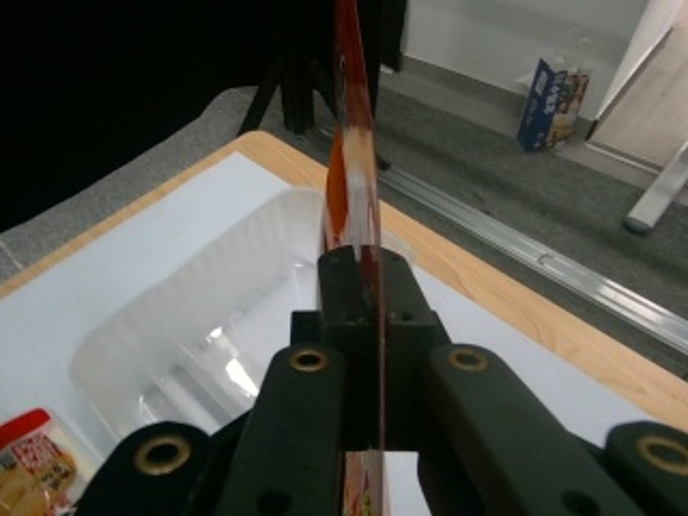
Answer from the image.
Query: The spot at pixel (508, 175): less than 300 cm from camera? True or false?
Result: true
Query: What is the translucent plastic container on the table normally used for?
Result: It is normally used for holding or storing things.
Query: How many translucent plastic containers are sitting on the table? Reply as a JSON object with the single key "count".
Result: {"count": 1}
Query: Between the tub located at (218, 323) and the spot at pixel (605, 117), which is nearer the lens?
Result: the tub located at (218, 323)
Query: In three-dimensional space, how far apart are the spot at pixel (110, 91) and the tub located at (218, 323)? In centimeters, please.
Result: 109 cm
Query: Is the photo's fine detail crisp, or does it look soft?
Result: It looks rather soft, with fine detail and small print blurred.
